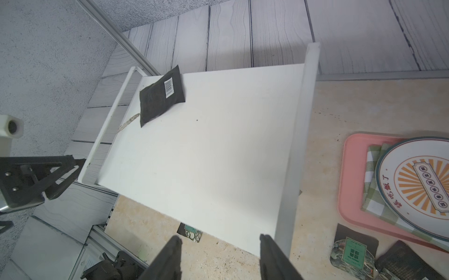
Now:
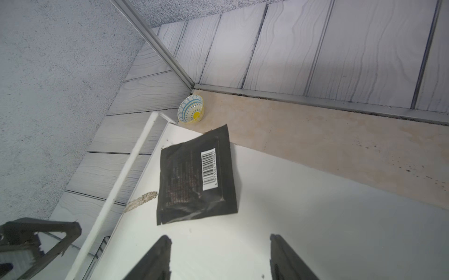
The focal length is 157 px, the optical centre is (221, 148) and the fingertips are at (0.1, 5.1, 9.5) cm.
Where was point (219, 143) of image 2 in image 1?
[174, 74]
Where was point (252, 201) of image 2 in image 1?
[193, 92]
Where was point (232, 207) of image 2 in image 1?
[182, 99]
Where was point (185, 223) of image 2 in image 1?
[157, 118]
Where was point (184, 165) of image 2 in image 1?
[154, 92]
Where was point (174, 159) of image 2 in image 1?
[148, 91]
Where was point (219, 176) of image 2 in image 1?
[174, 88]
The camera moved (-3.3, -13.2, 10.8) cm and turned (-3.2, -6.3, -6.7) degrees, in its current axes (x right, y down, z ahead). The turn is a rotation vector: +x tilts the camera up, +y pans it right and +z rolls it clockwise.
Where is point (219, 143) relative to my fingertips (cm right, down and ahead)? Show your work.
Same point in image 1: (174, 74)
Lens distortion: small, but non-square pixels can throw off triangulation
Depth: about 15.1 cm
Right of the camera = (x - centre x) * depth / focal length = (219 - 221) * 15.1 / 157 = -0.2 cm
Down from the camera = (y - centre y) * depth / focal length = (143 - 148) * 15.1 / 157 = -0.5 cm
From the fingertips = (right, down, depth) - fingertips = (-0.2, -0.5, 15.1) - (0.1, 5.1, 9.5) = (-0.3, -5.6, 5.6) cm
Is that point where the fingertips would close? no
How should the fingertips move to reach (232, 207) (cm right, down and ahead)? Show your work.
Same point in image 1: (182, 99)
Lens distortion: small, but non-square pixels can throw off triangulation
Depth: about 12.8 cm
Right of the camera: about 0.9 cm
Down from the camera: about 4.4 cm
From the fingertips = (right, down, depth) - fingertips = (0.9, 4.4, 12.8) - (0.1, 5.1, 9.5) = (0.8, -0.7, 3.3) cm
Is that point where the fingertips would close? no
